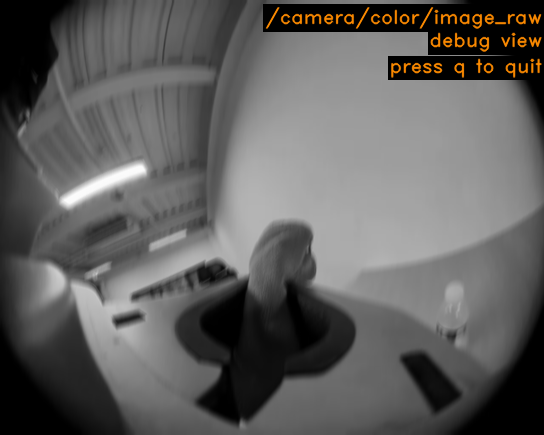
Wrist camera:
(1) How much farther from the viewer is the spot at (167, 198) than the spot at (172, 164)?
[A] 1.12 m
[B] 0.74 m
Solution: B
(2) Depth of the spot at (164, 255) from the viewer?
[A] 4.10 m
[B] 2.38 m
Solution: A
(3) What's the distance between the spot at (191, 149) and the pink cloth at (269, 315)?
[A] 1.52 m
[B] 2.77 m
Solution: B
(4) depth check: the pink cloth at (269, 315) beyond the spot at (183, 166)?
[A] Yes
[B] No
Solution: B
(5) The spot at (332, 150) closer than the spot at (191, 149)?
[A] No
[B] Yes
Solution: B
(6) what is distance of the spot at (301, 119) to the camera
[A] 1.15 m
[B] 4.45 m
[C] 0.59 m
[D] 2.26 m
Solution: C
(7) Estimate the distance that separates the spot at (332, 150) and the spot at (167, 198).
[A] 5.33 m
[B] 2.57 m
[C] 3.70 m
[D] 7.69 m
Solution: C
